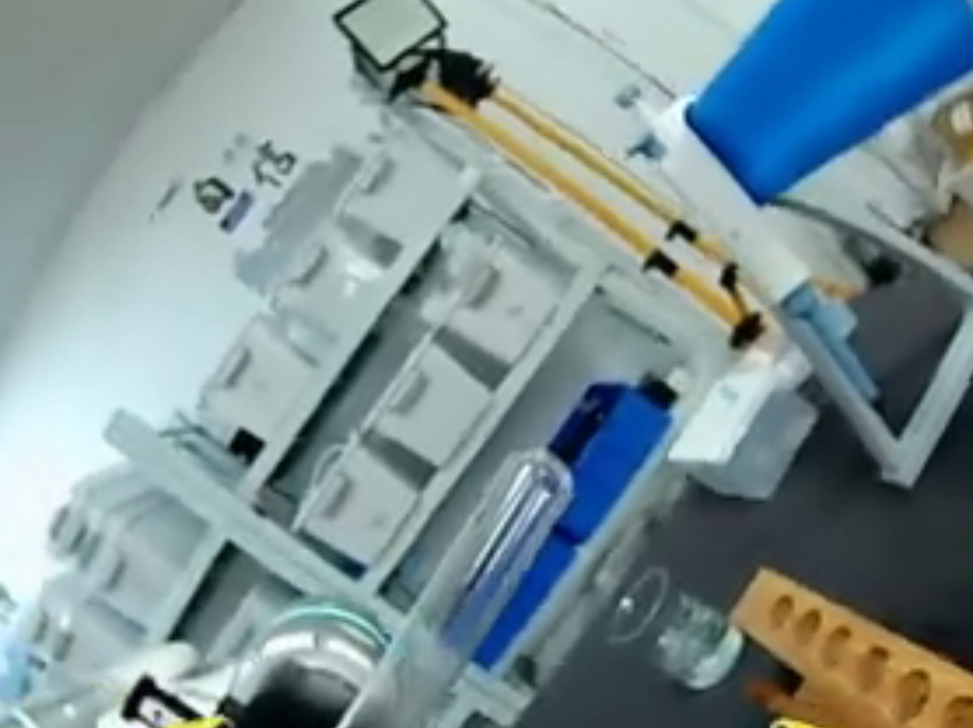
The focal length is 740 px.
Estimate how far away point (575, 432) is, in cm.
233.6
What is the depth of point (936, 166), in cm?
243.9
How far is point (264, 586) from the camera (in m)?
2.029
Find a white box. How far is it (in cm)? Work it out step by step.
Pixel: (439, 397)
Opposite edges: (407, 445), (459, 366)
Apparent size = √((459 − 407)² + (445 − 366)²) = 95 px
Real size ≈ 23.9 cm
Distance from the camera = focal length × real size ÷ apparent size = 740 × 23.9 ÷ 95 = 186.2 cm
